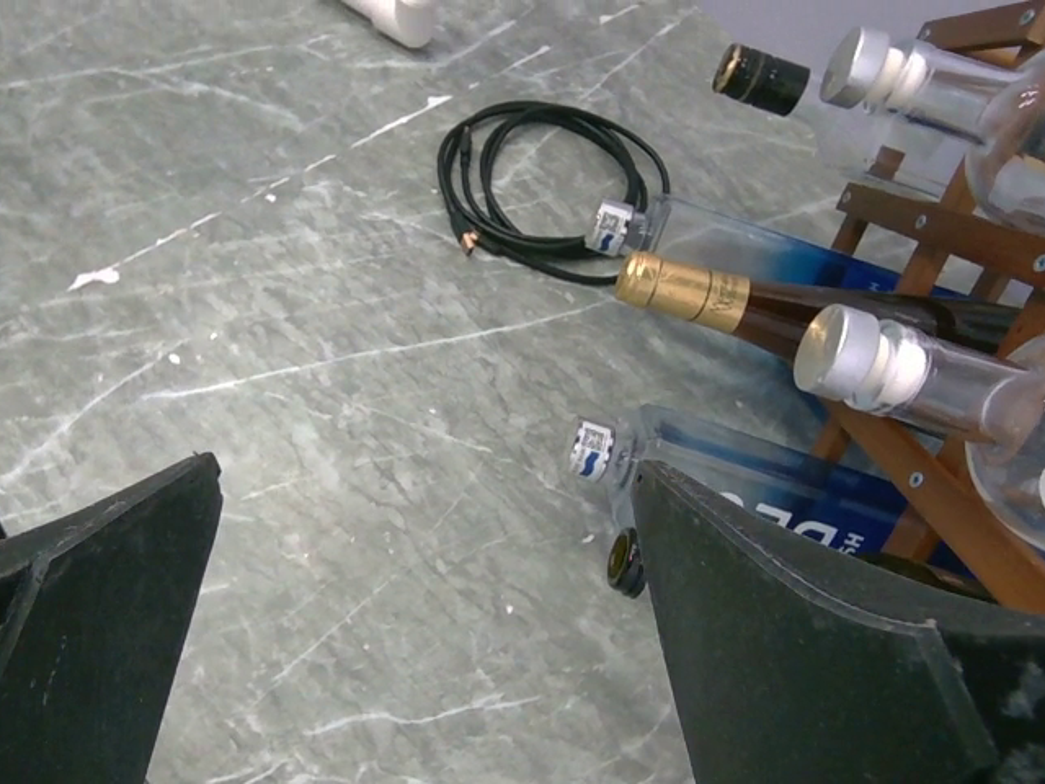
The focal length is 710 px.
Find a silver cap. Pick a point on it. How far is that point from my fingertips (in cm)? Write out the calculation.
Where the fingertips would meet: pixel (421, 478), depth ≈ 14.9 cm
Silver cap: pixel (841, 343), depth ≈ 24.1 cm
Forward = object depth − fingertip depth = 24.1 − 14.9 = 9.2 cm
Right of the fingertips ≈ 14.0 cm
Down from the fingertips ≈ -3.4 cm
Total distance = √(forward² + right² + down²) = √(9.2² + 14.0² + (-3.4)²) = 17.1 cm
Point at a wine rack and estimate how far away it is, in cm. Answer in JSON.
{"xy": [933, 489], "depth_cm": 30.9}
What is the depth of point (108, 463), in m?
0.43
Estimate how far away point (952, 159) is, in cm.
38.8
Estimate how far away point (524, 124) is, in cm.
57.9
